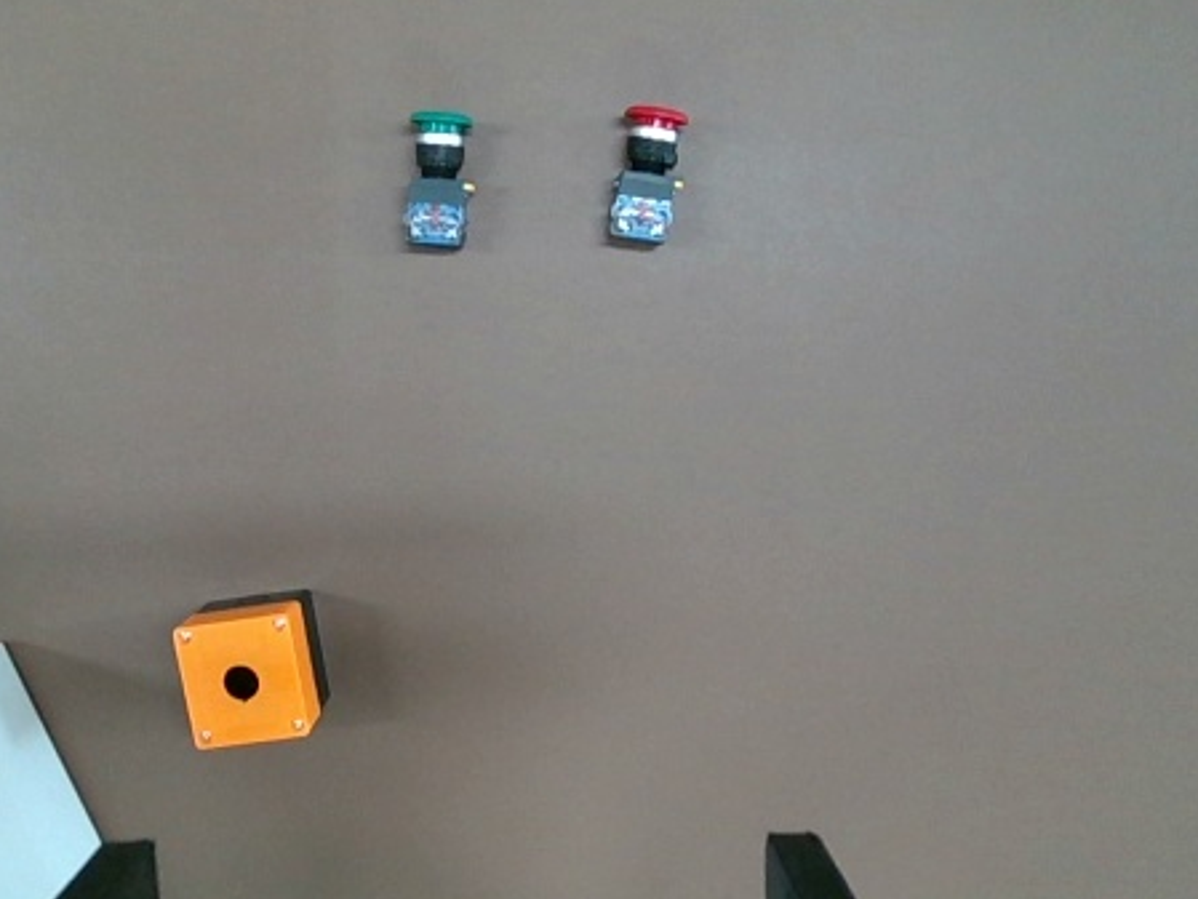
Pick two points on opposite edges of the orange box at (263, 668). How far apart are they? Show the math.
Physical span ≈ 8.5 cm
Opposite edges: (181, 679), (321, 661)
Apparent span = √((321 − 181)² + (679 − 661)²) = 141 px
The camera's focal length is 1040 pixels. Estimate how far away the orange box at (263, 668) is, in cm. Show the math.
Depth = focal length × physical span ÷ apparent span = 1040 × 8.5 ÷ 141 = 62.7 cm
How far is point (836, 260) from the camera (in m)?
0.65
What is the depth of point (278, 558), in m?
0.68
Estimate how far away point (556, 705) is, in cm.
69.3
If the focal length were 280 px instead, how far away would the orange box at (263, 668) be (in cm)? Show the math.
Depth = focal length × physical span ÷ apparent span = 280 × 8.5 ÷ 141 = 16.9 cm
